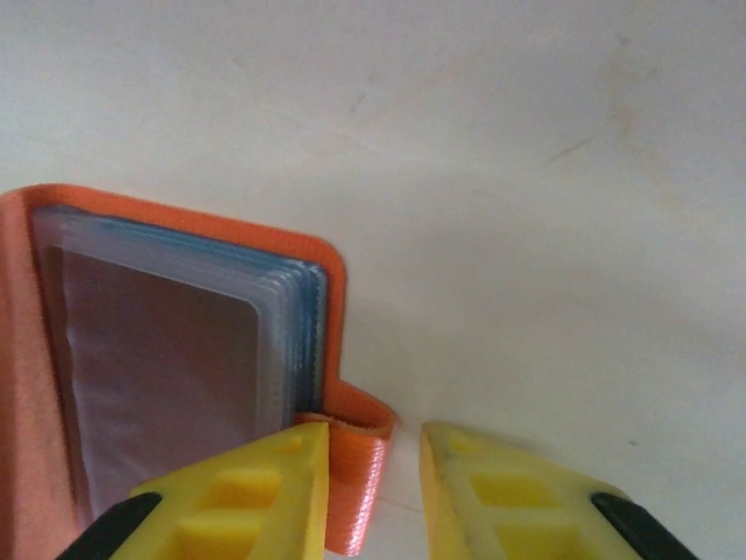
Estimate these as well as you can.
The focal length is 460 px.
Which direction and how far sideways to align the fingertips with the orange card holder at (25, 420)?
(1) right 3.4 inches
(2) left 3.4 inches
2

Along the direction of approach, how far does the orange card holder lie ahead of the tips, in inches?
0.6 inches.

